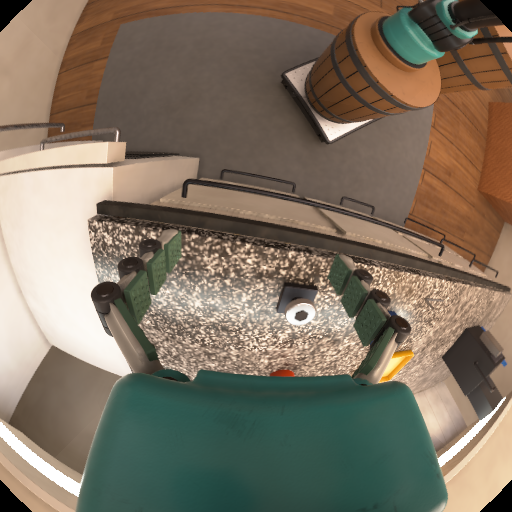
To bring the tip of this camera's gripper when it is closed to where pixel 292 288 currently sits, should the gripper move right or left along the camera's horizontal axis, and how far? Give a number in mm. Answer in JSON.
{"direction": "right", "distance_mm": 67}

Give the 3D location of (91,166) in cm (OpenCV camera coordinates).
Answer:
(-39.6, -21.6, 34.7)

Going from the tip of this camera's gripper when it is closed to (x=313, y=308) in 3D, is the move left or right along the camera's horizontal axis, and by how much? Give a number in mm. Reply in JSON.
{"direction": "right", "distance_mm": 103}

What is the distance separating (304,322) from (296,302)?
53 millimetres

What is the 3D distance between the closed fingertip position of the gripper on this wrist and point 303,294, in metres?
0.27

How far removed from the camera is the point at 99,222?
32.3 centimetres

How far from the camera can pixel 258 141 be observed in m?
1.06

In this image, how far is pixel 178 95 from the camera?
0.90 m

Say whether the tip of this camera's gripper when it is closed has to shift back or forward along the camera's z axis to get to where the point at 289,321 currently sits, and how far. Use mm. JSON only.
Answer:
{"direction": "forward", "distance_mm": 221}

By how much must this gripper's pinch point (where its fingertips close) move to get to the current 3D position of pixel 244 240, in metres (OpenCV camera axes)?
(-0.023, -0.027, 0.217)

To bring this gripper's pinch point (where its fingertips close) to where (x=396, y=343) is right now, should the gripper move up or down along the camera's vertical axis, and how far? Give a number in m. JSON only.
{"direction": "down", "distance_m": 0.045}

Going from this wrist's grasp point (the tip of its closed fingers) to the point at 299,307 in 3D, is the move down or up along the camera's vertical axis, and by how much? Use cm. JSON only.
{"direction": "down", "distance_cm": 9.3}

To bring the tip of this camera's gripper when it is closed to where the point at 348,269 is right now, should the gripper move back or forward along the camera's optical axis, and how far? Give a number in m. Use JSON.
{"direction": "back", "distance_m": 0.020}

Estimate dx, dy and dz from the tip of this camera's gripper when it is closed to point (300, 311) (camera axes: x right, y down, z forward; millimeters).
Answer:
(79, 101, 208)

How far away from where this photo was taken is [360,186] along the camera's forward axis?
118.9 cm

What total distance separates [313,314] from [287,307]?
5.3 cm

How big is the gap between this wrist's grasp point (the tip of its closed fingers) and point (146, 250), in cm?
7.8

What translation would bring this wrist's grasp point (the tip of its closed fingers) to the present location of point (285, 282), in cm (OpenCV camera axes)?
(5.5, 5.2, 24.1)

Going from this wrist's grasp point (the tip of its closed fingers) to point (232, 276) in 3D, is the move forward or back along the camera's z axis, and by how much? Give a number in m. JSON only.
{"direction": "forward", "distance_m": 0.237}

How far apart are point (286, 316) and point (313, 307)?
2.07 inches
